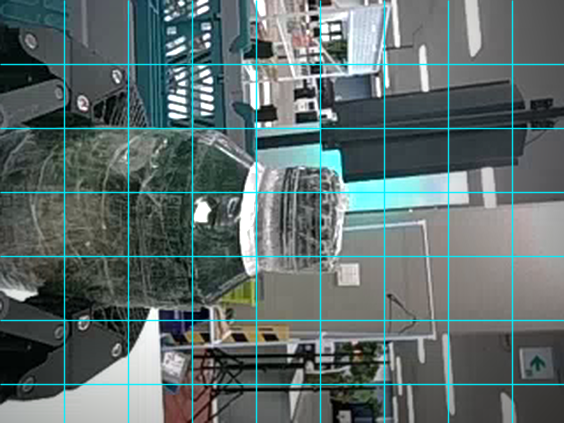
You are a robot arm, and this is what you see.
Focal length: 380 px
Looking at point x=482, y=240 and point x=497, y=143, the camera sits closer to point x=497, y=143.
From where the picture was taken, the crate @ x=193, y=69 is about 0.6 metres away.
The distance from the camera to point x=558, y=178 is 2.6 metres.
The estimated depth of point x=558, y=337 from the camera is 2.6 metres.
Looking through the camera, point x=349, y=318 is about 2.2 metres away.
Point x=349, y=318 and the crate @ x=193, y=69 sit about 1.9 metres from each other.
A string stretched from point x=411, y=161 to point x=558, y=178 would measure 1.8 metres.
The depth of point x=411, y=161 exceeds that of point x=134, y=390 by 0.9 metres.
